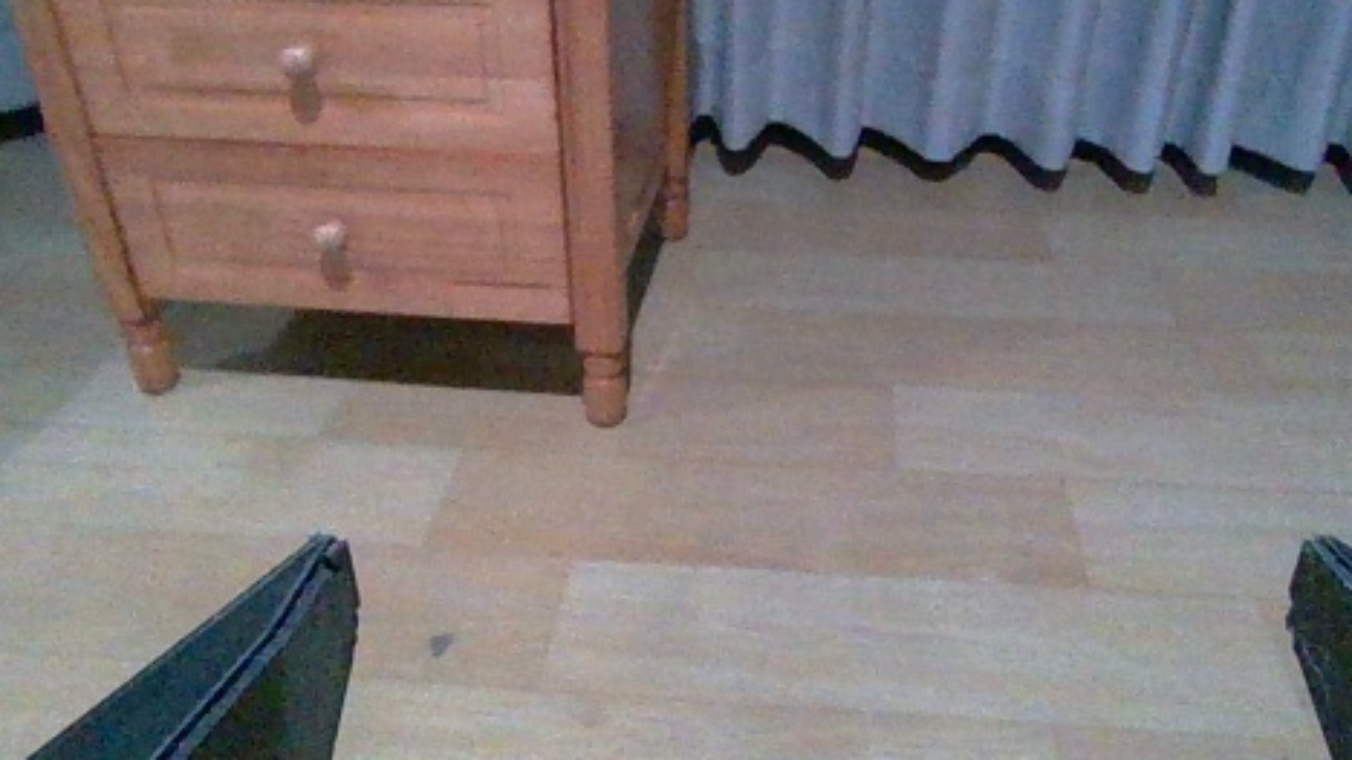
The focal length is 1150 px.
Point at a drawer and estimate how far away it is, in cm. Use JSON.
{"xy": [296, 47], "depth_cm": 81.4}
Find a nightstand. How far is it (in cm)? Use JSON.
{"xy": [353, 18], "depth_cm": 80.3}
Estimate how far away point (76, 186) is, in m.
0.877
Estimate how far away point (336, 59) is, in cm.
81.6
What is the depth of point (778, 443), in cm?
98.8
